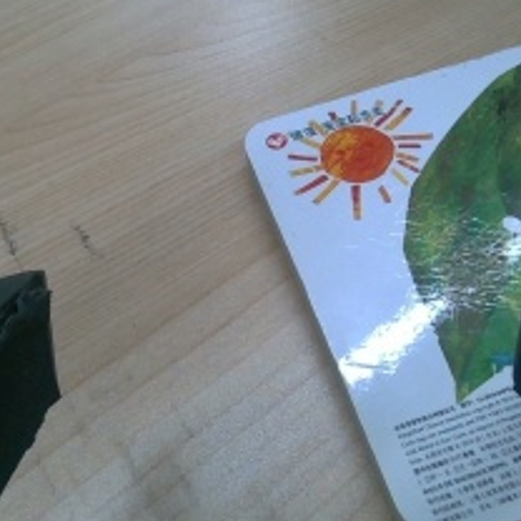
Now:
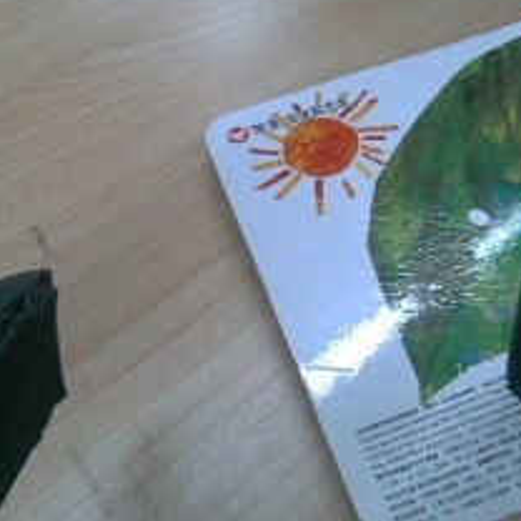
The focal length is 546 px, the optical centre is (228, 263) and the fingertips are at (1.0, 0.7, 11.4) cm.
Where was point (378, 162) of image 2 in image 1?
[413, 170]
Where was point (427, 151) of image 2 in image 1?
[460, 159]
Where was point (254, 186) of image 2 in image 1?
[292, 191]
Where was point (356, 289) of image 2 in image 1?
[393, 290]
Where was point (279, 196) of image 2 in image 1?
[316, 201]
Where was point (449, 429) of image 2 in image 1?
[485, 427]
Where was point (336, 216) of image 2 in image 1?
[373, 221]
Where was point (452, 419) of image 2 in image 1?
[487, 417]
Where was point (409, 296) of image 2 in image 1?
[444, 299]
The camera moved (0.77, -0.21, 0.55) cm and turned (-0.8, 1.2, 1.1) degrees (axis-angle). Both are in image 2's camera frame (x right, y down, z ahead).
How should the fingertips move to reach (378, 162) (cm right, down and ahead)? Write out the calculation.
Same point in image 1: (413, 170)
Lens distortion: small
Without the rotation = (413, 170) rotated by (0.8, -1.2, -1.1) degrees = (399, 159)
Shift in x = 399 − 378 = 21 px
Pixels from centre = 399 − 228 = 171 px
Depth = (focal length × move right − pixels from centre × move ahead) ÷ shift = (546 × 0.77 − 171 × 0.55) ÷ 21 = (420.42 − 94.05) ÷ 21 = 326.37 ÷ 21 = 15.5 cm
Right of the camera = (x − centre x) × depth ÷ focal length = (378 − 228) × 15.5 ÷ 546 = 4.3 cm
Down from the camera = (y − centre y) × depth ÷ focal length = (162 − 263) × 15.5 ÷ 546 = -2.9 cm
Offset = (right, down, depth) − fingertips = (4.3, -2.9, 15.5) − (1.0, 0.7, 11.4) = (3.3, -3.6, 4.1) cm
Between the fingers? no
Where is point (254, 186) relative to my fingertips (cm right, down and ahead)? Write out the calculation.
Same point in image 1: (292, 191)
Lens distortion: small
Without the rotation = (292, 191) rotated by (0.8, -1.2, -1.1) degrees = (279, 182)
Shift in x = 279 − 254 = 25 px
Pixels from centre = 279 − 228 = 51 px
Depth = (focal length × move right − pixels from centre × move ahead) ÷ shift = (546 × 0.77 − 51 × 0.55) ÷ 25 = (420.42 − 28.05) ÷ 25 = 392.37 ÷ 25 = 15.7 cm
Right of the camera = (x − centre x) × depth ÷ focal length = (254 − 228) × 15.7 ÷ 546 = 0.7 cm
Down from the camera = (y − centre y) × depth ÷ focal length = (186 − 263) × 15.7 ÷ 546 = -2.2 cm
Offset = (right, down, depth) − fingertips = (0.7, -2.2, 15.7) − (1.0, 0.7, 11.4) = (-0.3, -2.9, 4.3) cm
Between the fingers? no
